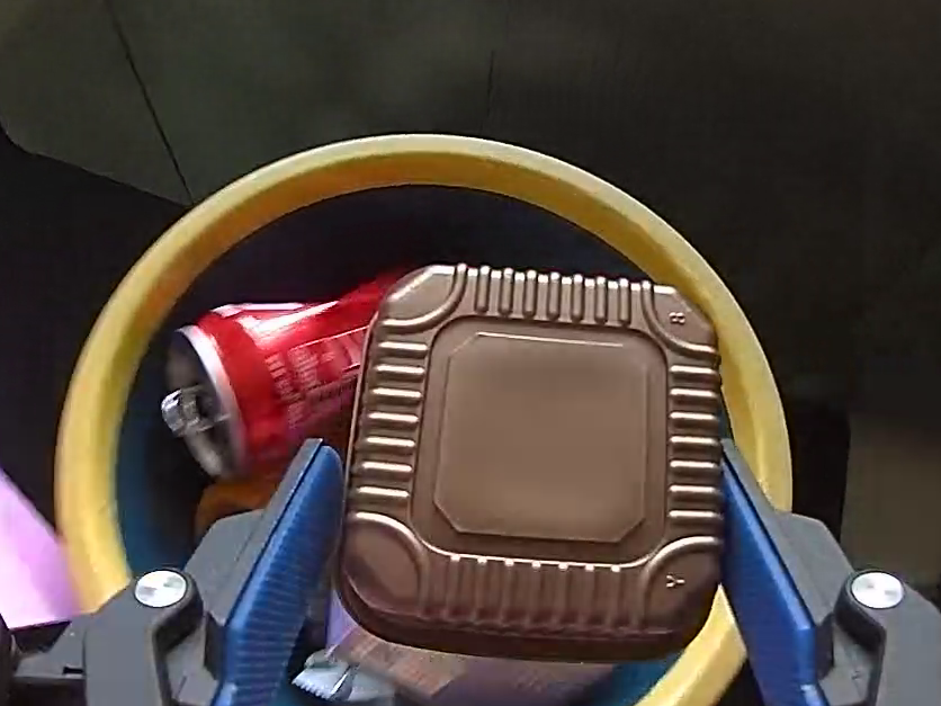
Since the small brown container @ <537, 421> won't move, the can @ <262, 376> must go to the right in the image to meet it.
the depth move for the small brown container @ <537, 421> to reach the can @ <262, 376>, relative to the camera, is farther
